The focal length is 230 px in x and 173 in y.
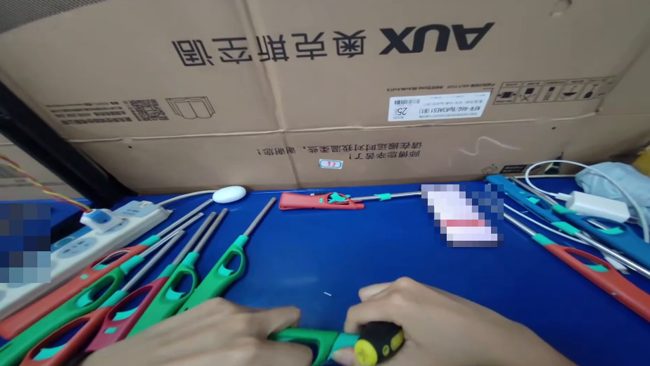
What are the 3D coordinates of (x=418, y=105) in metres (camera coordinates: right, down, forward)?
(0.140, -0.152, 0.313)

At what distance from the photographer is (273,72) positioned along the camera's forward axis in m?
0.29

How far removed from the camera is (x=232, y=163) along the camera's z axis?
436 mm

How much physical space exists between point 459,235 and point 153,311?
16.06 inches

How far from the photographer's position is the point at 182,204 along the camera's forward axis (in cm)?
47.4

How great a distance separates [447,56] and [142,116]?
1.482 ft

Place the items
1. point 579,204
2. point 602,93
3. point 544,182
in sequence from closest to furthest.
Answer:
point 602,93 → point 579,204 → point 544,182

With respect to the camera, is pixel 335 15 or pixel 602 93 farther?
pixel 602 93

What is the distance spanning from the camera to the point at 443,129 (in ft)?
1.14

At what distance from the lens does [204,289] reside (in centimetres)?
30.0

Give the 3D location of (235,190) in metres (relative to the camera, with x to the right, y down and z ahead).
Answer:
(-0.173, 0.018, 0.463)

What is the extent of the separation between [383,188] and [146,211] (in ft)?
1.40

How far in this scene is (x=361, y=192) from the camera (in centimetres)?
44.0

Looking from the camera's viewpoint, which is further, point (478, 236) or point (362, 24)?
point (478, 236)

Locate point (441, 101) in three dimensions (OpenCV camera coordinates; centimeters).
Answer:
(17.2, -15.9, 30.6)

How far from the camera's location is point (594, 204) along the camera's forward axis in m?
0.34

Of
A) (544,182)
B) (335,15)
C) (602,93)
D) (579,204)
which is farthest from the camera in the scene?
(544,182)

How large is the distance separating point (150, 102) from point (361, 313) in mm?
431

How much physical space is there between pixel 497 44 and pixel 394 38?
0.13 meters

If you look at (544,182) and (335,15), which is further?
(544,182)

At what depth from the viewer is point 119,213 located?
42.1 centimetres

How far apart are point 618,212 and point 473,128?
11.04 inches

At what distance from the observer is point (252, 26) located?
0.827ft
